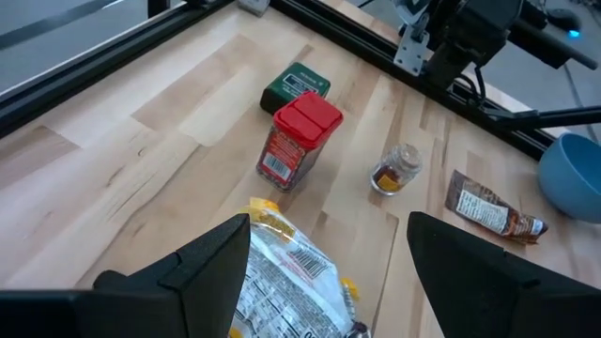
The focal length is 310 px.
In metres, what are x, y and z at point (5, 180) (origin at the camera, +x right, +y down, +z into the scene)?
(-0.236, 0.007, 0.238)

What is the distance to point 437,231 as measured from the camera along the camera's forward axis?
0.288 feet

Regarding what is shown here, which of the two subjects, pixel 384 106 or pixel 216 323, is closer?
pixel 216 323

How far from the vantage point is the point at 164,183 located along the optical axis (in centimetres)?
28.1

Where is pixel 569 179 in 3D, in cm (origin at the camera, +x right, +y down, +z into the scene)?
(37.3, 1.1, 42.2)

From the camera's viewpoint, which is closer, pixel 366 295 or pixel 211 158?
pixel 366 295

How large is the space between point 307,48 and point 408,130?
208 mm

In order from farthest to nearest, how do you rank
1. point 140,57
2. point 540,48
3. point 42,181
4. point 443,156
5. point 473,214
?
1. point 540,48
2. point 443,156
3. point 473,214
4. point 140,57
5. point 42,181

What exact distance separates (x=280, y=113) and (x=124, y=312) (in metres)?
0.24

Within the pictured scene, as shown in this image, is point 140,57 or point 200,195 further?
point 140,57

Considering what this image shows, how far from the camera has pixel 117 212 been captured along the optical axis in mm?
253

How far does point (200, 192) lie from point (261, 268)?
0.10 m

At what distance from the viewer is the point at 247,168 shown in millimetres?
322

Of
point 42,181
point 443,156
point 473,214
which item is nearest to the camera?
point 42,181

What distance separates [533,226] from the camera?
0.37 m

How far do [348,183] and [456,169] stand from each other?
0.19m

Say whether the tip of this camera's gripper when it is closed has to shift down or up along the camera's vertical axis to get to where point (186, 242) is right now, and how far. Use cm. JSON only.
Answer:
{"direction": "down", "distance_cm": 4.1}

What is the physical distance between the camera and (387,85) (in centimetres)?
50.9

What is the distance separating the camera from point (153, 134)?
0.31 m

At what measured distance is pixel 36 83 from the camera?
0.28m

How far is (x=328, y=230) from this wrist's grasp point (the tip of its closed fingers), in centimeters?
20.7

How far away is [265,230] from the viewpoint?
0.834ft

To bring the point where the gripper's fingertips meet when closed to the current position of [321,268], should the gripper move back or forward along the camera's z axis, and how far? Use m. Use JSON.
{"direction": "forward", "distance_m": 0.129}

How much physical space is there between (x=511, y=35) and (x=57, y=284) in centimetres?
106.9

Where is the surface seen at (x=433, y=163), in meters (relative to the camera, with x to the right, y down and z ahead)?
(0.185, -0.012, 0.432)

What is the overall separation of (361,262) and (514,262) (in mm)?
247

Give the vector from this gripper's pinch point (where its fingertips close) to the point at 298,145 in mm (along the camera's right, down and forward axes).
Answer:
(-15, -43, 157)
